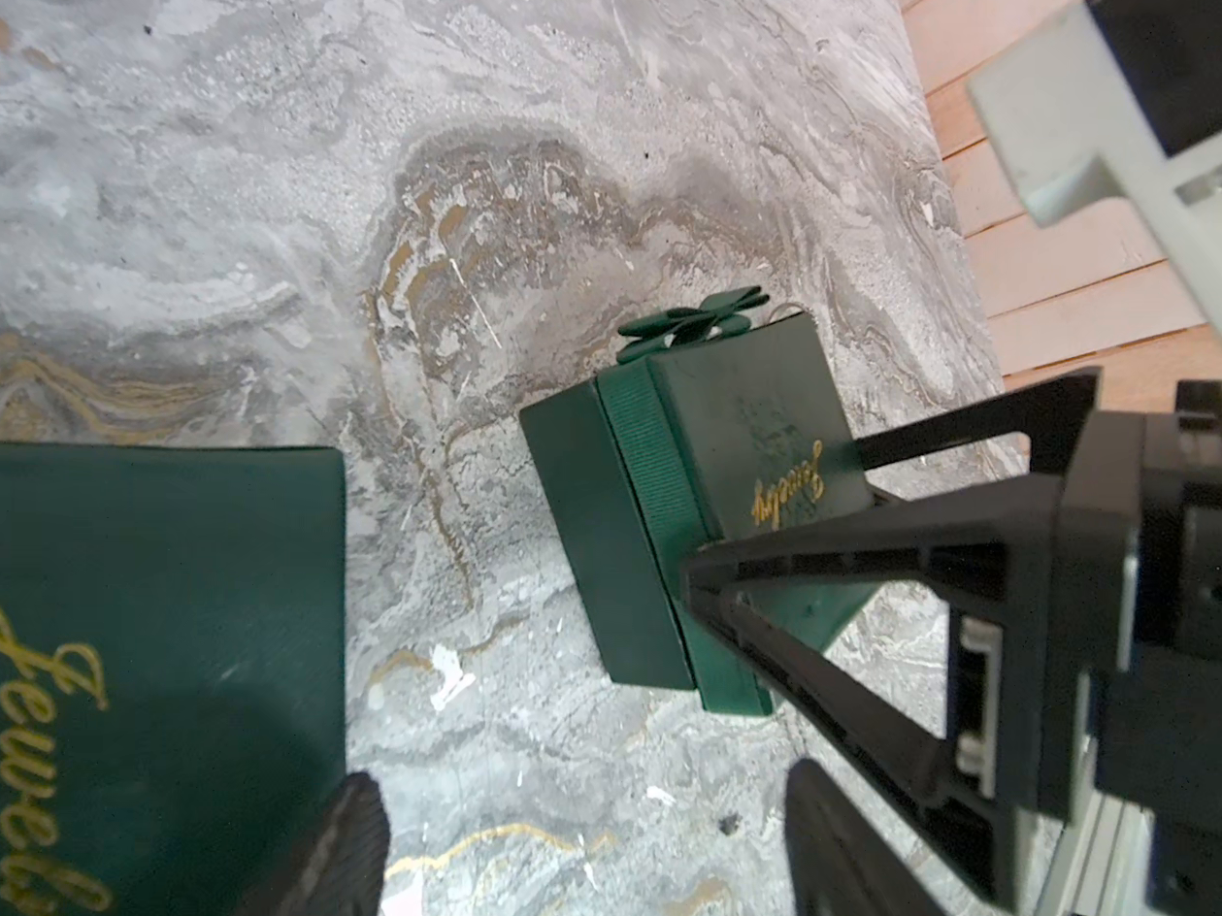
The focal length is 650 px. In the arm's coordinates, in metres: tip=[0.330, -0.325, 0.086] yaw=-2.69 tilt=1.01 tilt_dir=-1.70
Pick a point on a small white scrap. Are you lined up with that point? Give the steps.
Small white scrap: pixel (448, 667)
Spot straight below the gripper: (378, 747)
Error right in the picture ≈ 0.016 m
Error up in the picture ≈ 0.015 m
Picture right, in the arm's axes = (cos(yaw), sin(yaw)) = (cos(-2.69), sin(-2.69)) = (-0.900, -0.436)
Picture up, in the arm's axes = (-sin(yaw), cos(yaw)) = (0.436, -0.900)
Move = error right × picture right + error up × picture up = 0.016 × (-0.900, -0.436) + 0.015 × (0.436, -0.900) = (-0.008, -0.020) m
New position = tip + move = (0.330, -0.325) + (-0.008, -0.020) = (0.322, -0.345) m
Length of the move = √((-0.008)² + (-0.020)²) = 0.022 m
Lined up (within 0.02 m)? 0.022 ≥ 0.02, so no
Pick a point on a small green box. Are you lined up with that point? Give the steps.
Small green box: pixel (694, 448)
Spot straight below the gripper: (378, 747)
Error right in the picture ≈ 0.050 m
Error up in the picture ≈ 0.062 m
Picture right, in the arm's axes = (cos(yaw), sin(yaw)) = (cos(-2.69), sin(-2.69)) = (-0.900, -0.436)
Picture up, in the arm's axes = (-sin(yaw), cos(yaw)) = (0.436, -0.900)
Move = error right × picture right + error up × picture up = 0.050 × (-0.900, -0.436) + 0.062 × (0.436, -0.900) = (-0.018, -0.078) m
New position = tip + move = (0.330, -0.325) + (-0.018, -0.078) = (0.312, -0.403) m
Length of the move = √((-0.018)² + (-0.078)²) = 0.080 m
Lined up (within 0.02 m)? 0.080 ≥ 0.02, so no
